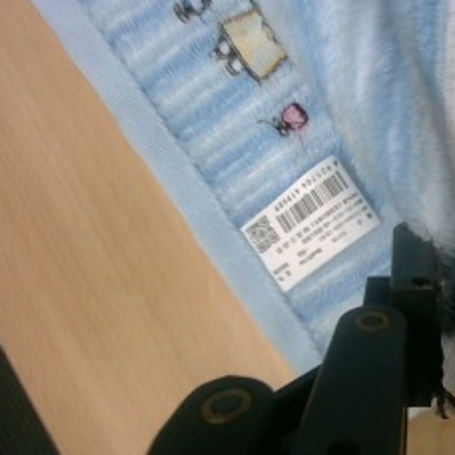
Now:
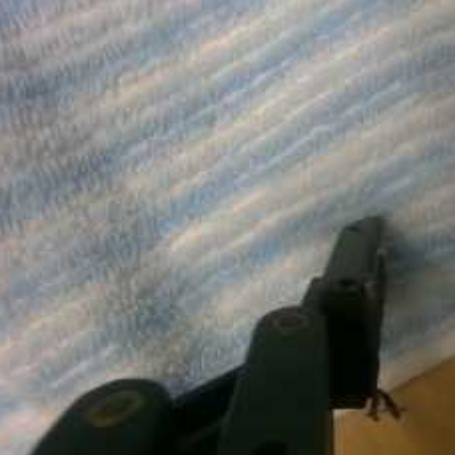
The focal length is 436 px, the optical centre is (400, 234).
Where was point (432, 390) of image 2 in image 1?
hidden
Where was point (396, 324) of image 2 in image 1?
hidden
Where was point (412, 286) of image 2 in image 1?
hidden
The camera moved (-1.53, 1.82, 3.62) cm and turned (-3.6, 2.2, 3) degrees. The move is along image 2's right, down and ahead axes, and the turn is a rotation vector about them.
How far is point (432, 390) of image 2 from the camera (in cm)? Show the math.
Same point in image 1: hidden, so can't triangulate
Depth by eye: about 11.6 cm
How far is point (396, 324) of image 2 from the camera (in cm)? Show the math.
Same point in image 1: hidden, so can't triangulate
Depth by eye: about 11.4 cm
